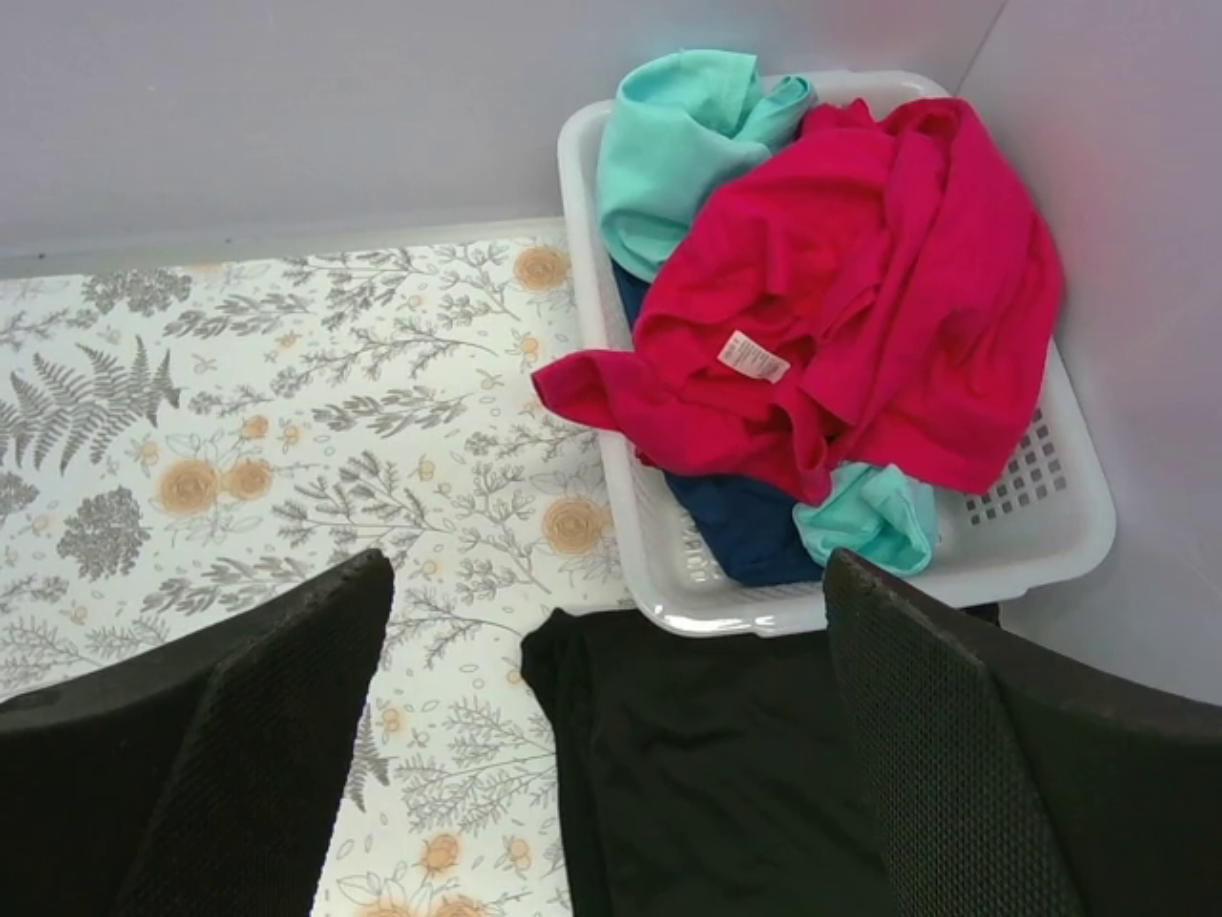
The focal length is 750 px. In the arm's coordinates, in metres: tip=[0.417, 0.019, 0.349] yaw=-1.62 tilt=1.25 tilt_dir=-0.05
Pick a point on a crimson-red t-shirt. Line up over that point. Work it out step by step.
Crimson-red t-shirt: at (862, 318)
Going straight down, the gripper lands at: (609, 694)
Gap right in the image: about 0.139 m
Gap up in the image: about 0.195 m
Image right, in the arm's axes = (cos(yaw), sin(yaw)) = (cos(-1.62), sin(-1.62)) = (-0.049, -0.999)
Image up, in the arm's axes = (-sin(yaw), cos(yaw)) = (0.999, -0.049)
Move = gap right * image right + gap up * image up = 0.139 * (-0.049, -0.999) + 0.195 * (0.999, -0.049) = (0.188, -0.148) m
New position = tip + move = (0.417, 0.019) + (0.188, -0.148) = (0.605, -0.129) m
Distance to move = sqrt(0.188^2 + (-0.148)^2) = 0.239 m
Lined up before moving (within 0.02 m)? 0.239 >= 0.02, so no
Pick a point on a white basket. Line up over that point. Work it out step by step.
White basket: at (1041, 535)
Going straight down, the gripper lands at: (609, 694)
Gap right in the image: about 0.243 m
Gap up in the image: about 0.084 m
Image right, in the arm's axes = (cos(yaw), sin(yaw)) = (cos(-1.62), sin(-1.62)) = (-0.049, -0.999)
Image up, in the arm's axes = (-sin(yaw), cos(yaw)) = (0.999, -0.049)
Move = gap right * image right + gap up * image up = 0.243 * (-0.049, -0.999) + 0.084 * (0.999, -0.049) = (0.072, -0.247) m
New position = tip + move = (0.417, 0.019) + (0.072, -0.247) = (0.489, -0.228) m
Distance to move = sqrt(0.072^2 + (-0.247)^2) = 0.257 m
Lined up before moving (within 0.02 m)? 0.257 >= 0.02, so no
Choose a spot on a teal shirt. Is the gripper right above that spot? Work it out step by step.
Teal shirt: at (678, 134)
Going straight down, the gripper lands at: (609, 694)
Gap right in the image: about 0.040 m
Gap up in the image: about 0.312 m
Image right, in the arm's axes = (cos(yaw), sin(yaw)) = (cos(-1.62), sin(-1.62)) = (-0.049, -0.999)
Image up, in the arm's axes = (-sin(yaw), cos(yaw)) = (0.999, -0.049)
Move = gap right * image right + gap up * image up = 0.040 * (-0.049, -0.999) + 0.312 * (0.999, -0.049) = (0.310, -0.055) m
New position = tip + move = (0.417, 0.019) + (0.310, -0.055) = (0.727, -0.036) m
Distance to move = sqrt(0.310^2 + (-0.055)^2) = 0.315 m
Lined up (within 0.02 m)? 0.315 >= 0.02, so no
